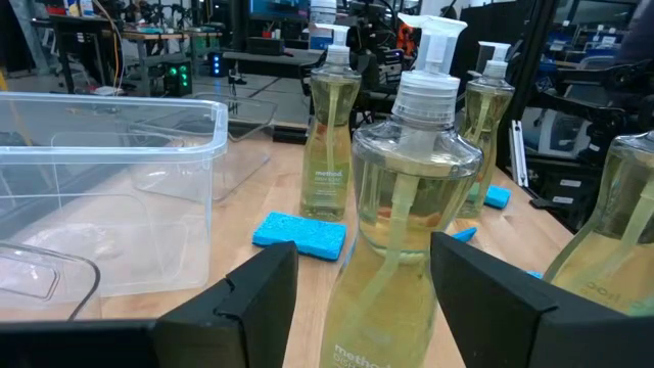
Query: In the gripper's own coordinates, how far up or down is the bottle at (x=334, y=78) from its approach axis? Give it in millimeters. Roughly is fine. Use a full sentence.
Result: The up/down offset of the bottle at (x=334, y=78) from the tool axis, in the end effector's frame, is 44mm up.
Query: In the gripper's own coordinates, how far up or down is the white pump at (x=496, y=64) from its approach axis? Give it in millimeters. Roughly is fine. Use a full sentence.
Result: The up/down offset of the white pump at (x=496, y=64) from the tool axis, in the end effector's frame, is 59mm up.
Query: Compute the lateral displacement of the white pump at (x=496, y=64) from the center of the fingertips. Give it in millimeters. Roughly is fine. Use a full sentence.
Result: The left/right gap between the gripper fingers and the white pump at (x=496, y=64) measures 211mm to the right.
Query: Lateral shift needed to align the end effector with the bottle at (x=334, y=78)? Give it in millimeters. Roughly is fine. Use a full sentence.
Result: The left/right gap between the gripper fingers and the bottle at (x=334, y=78) measures 6mm to the left.
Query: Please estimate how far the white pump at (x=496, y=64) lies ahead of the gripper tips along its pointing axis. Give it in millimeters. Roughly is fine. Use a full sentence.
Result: Along the tool axis, the white pump at (x=496, y=64) sits beyond the tool tip by 373mm.
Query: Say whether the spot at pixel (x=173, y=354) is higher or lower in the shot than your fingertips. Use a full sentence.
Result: The spot at pixel (x=173, y=354) is lower in the shot.
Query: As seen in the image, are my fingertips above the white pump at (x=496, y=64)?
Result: No.
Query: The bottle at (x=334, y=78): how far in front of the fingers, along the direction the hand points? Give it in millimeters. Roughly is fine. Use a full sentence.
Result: For the fingertips to be even with the bottle at (x=334, y=78), the arm must advance 294mm.
